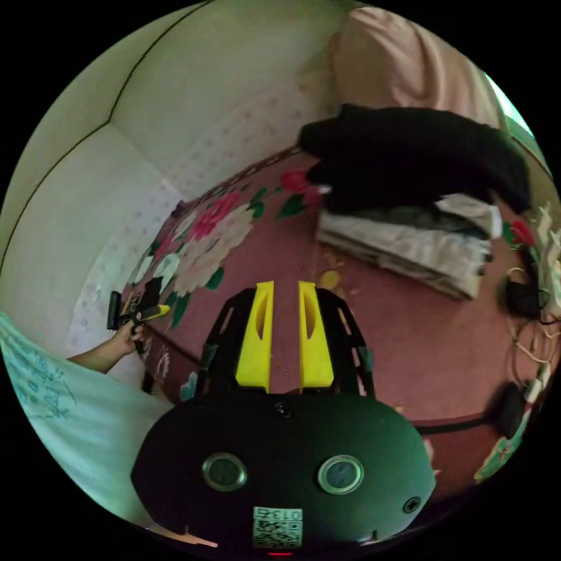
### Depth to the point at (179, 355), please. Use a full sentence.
The distance between the lens and the point at (179, 355) is 523 millimetres.

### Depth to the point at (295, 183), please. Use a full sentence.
The distance between the lens and the point at (295, 183) is 793 millimetres.

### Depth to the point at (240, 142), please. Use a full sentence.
The distance between the lens and the point at (240, 142) is 1348 millimetres.

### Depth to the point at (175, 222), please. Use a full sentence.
The distance between the lens and the point at (175, 222) is 2121 millimetres.

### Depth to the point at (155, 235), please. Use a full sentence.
The distance between the lens and the point at (155, 235) is 1952 millimetres.

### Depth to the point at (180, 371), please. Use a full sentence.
The distance between the lens and the point at (180, 371) is 479 millimetres.

